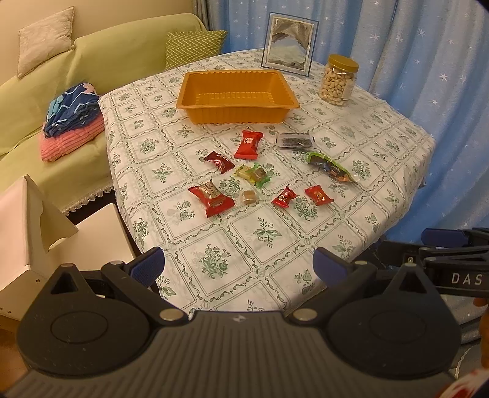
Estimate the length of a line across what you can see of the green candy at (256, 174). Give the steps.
Real size ≈ 6.0 cm
Edges: (239, 166), (268, 181)
Size in pixels = √((268 - 239)² + (181 - 166)²) = 33 px
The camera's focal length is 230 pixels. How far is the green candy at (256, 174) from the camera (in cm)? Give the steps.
Depth = focal length · real size / size in pixels = 230 · 6.0 / 33 = 41.8 cm
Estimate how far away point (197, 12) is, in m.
1.35
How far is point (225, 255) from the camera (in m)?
0.32
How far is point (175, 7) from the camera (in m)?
1.30
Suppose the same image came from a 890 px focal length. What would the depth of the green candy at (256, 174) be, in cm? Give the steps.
Depth = focal length · real size / size in pixels = 890 · 6.0 / 33 = 161.8 cm
